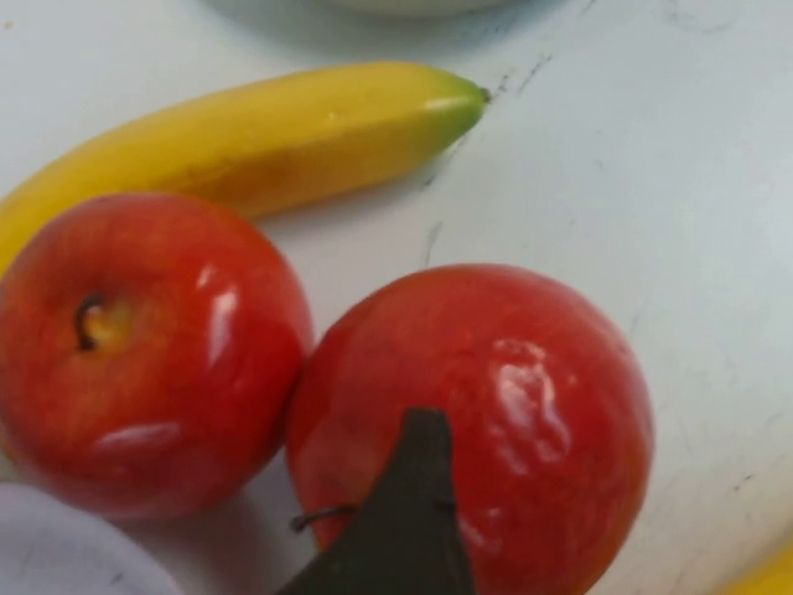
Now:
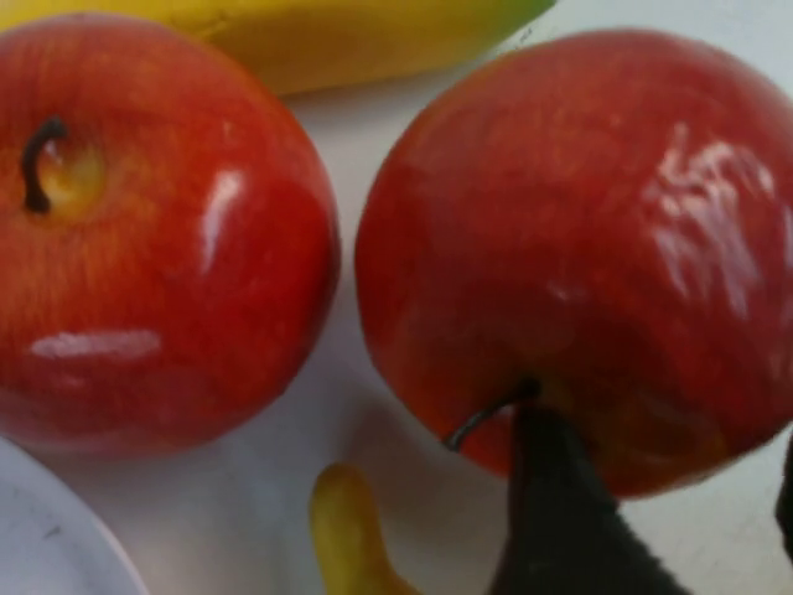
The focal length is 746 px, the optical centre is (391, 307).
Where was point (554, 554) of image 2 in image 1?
on the gripper
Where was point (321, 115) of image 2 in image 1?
[311, 221]
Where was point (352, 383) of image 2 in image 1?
hidden
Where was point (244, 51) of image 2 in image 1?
[246, 183]
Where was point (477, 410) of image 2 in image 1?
moved
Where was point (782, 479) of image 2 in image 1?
moved
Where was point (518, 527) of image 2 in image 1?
on the gripper
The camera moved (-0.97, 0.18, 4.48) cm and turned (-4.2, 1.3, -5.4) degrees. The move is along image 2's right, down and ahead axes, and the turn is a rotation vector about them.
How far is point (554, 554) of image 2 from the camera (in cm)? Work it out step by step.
Match in image 1: it moves with the camera, so can't triangulate
Depth by eye ~ 7.0 cm
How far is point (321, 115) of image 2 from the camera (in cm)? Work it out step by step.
Match in image 1: (311, 221)
Lens distortion: small
Without the rotation = (311, 221) rotated by (4.2, -1.3, 5.4) degrees = (304, 157)
Disparity in y = 157 - 115 = 42 px
Pixels from centre = 157 - 307 = -150 px
Depth = (focal length * move down - pixels from centre * move ahead) / disparity = (746 * 0.18 - (-150) * 4.48) / 42 = (134.28 - (-672)) / 42 = 806.28 / 42 = 19.2 cm
